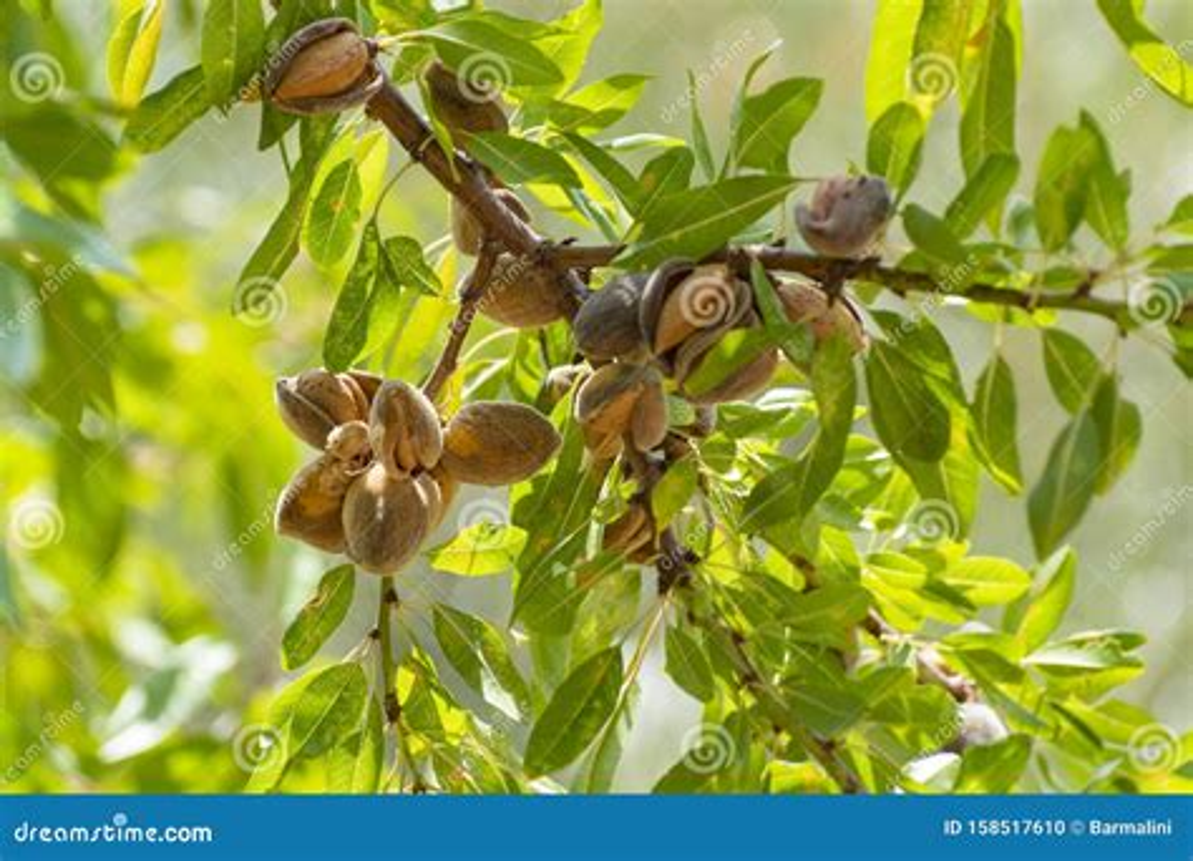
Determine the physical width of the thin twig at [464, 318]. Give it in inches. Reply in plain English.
To grasp the thin twig at [464, 318], the gripper must open about 0.2 in.
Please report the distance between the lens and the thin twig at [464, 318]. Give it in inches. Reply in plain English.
In camera coordinates, the thin twig at [464, 318] has a depth of 34.2 in.
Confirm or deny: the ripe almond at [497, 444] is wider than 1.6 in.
No.
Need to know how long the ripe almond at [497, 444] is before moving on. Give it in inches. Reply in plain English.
From one end to the other, the ripe almond at [497, 444] is roughly 1.4 in.
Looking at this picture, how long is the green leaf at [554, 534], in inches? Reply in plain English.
Measured end to end, the green leaf at [554, 534] is approximately 2.9 in.
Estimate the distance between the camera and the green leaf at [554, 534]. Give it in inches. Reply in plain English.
Along the camera's viewing axis, the green leaf at [554, 534] is 34.7 in out.
